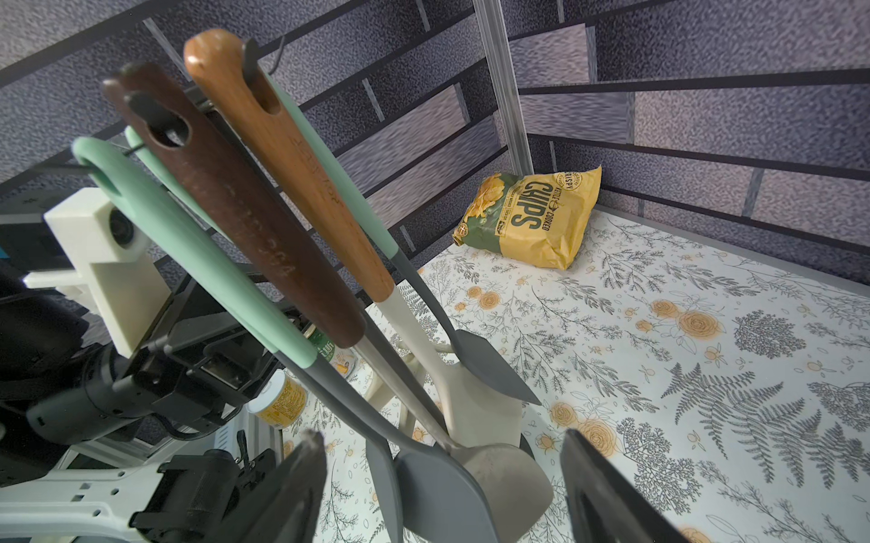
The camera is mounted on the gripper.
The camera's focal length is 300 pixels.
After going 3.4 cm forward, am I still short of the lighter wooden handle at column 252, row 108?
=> yep
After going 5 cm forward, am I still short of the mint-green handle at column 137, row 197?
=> nope
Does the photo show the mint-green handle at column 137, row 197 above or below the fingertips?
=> above
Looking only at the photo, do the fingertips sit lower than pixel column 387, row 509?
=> nope
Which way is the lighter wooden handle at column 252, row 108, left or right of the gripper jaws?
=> left
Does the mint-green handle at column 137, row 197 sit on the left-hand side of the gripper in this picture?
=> yep
